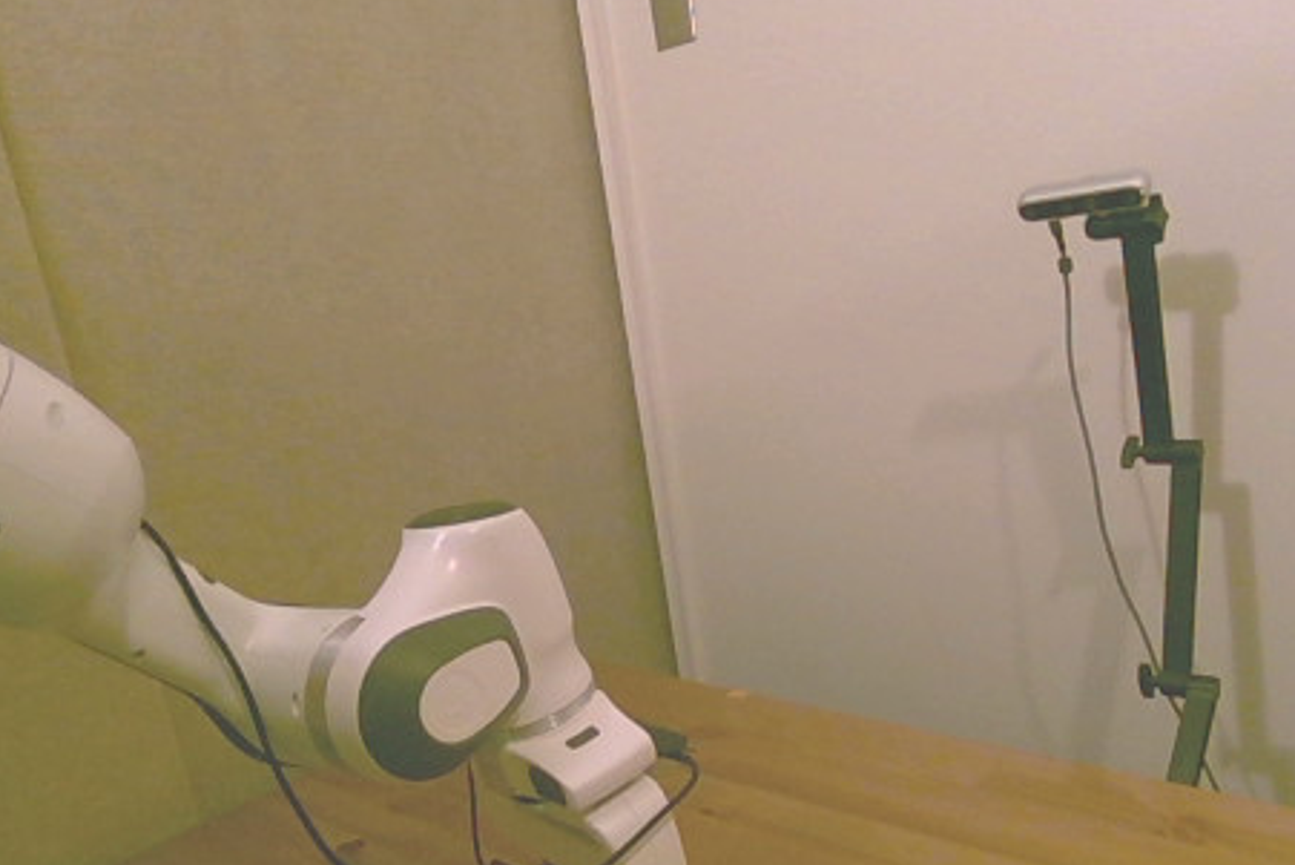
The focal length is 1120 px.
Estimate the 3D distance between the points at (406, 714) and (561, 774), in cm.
11.1
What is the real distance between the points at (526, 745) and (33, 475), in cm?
32.0
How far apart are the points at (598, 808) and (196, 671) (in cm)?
23.8
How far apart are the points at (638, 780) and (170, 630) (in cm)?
27.5
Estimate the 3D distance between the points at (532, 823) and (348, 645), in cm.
21.5
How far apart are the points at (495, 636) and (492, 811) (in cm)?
23.2
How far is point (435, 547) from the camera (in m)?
0.64
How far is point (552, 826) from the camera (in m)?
0.73
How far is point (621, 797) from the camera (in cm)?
66.6
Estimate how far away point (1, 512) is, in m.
0.43
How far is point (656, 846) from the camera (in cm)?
66.9
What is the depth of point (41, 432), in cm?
44.2
